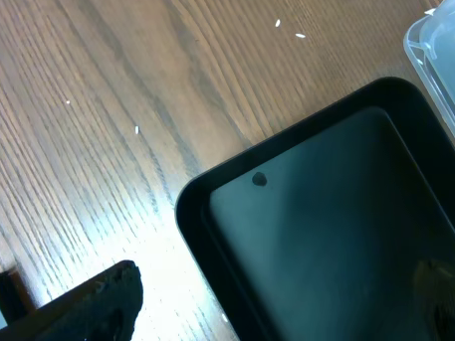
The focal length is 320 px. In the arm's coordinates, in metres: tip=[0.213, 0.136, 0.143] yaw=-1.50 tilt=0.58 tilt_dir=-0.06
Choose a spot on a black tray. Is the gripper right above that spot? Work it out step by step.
Black tray: pixel (312, 220)
Going straight down, the gripper lands at: (257, 229)
Error right in the image: about 0.043 m
Error up in the image: about 0.008 m
Image right, in the arm's axes = (cos(yaw), sin(yaw)) = (cos(-1.50), sin(-1.50)) = (0.071, -0.997)
Image up, in the arm's axes = (-sin(yaw), cos(yaw)) = (0.997, 0.071)
Move = error right * image right + error up * image up = 0.043 * (0.071, -0.997) + 0.008 * (0.997, 0.071) = (0.011, -0.042) m
Goal = tip + move = (0.213, 0.136) + (0.011, -0.042) = (0.224, 0.094) m
Distance to move = sqrt(0.011^2 + (-0.042)^2) = 0.043 m
Lined up (within 0.02 m)? 0.043 >= 0.02, so no
